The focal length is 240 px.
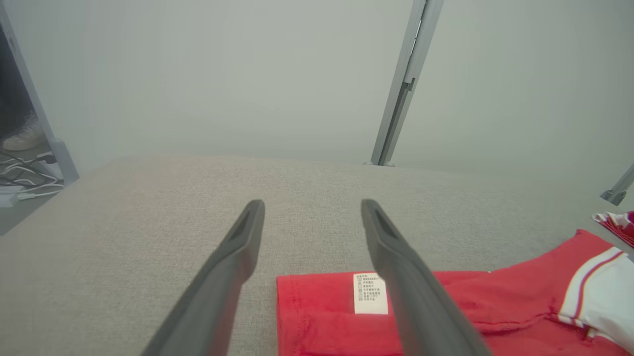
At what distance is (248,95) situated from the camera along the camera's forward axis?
25.93 inches

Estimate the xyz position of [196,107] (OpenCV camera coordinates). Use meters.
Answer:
(-0.337, -0.224, 0.665)

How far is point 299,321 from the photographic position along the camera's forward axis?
166 mm

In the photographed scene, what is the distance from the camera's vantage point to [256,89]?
652 millimetres

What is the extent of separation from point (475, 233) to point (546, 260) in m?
0.075

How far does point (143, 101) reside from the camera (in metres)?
0.647

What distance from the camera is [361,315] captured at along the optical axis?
0.181 m

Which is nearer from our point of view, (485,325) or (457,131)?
(485,325)

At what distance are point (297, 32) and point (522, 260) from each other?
645 mm

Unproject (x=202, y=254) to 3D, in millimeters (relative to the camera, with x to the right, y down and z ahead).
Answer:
(-115, 67, 239)

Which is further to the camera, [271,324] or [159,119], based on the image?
[159,119]

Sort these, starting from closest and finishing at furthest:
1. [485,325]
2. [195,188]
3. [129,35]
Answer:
[485,325] < [195,188] < [129,35]

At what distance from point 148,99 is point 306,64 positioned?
0.441 metres

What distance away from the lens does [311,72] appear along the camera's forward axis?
645 millimetres

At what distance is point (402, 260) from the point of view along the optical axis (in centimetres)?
7.2

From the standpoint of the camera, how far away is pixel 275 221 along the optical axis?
29.0 cm

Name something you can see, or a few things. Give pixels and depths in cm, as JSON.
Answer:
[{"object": "red garment", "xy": [317, 326], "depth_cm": 16.7}]

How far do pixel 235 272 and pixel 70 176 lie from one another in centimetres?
104.6
